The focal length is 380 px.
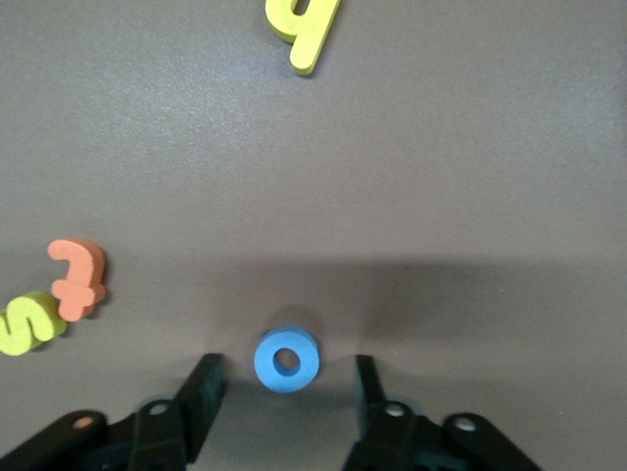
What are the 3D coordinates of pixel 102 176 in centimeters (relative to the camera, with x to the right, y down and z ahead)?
(-8.3, -2.4, 14.6)

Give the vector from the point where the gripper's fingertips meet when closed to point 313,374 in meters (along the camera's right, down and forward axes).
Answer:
(0.010, -0.007, -0.018)

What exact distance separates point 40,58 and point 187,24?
0.057 meters

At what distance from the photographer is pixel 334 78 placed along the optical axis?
0.142m

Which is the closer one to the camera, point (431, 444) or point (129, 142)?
point (431, 444)

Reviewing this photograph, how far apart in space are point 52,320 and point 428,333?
146 millimetres

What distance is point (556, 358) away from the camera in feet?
0.501

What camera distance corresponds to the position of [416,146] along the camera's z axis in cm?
14.5

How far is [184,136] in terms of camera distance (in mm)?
145

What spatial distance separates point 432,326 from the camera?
152 millimetres

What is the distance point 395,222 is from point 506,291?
2.09 inches

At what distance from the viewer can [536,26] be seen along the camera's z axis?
14.0cm

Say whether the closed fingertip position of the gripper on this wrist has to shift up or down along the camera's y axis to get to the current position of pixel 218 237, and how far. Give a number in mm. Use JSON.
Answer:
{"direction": "up", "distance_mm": 59}

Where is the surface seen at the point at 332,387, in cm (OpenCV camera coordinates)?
(0.7, 6.1, 15.4)

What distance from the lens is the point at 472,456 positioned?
0.307 feet

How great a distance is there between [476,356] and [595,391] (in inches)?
2.02

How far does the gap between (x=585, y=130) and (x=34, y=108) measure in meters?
0.211

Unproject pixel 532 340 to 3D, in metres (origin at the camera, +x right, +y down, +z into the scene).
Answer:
(0.088, 0.042, 0.152)

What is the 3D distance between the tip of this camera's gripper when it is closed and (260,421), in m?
0.022

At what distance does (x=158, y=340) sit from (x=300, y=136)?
0.099 m

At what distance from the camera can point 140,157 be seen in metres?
0.145

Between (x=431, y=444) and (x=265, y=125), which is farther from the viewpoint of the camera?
(x=265, y=125)

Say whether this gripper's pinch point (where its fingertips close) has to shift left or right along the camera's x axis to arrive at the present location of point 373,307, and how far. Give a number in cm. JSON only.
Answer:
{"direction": "right", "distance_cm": 3.4}

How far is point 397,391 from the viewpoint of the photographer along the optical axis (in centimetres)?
15.4

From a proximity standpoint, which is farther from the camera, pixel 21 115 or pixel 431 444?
pixel 21 115
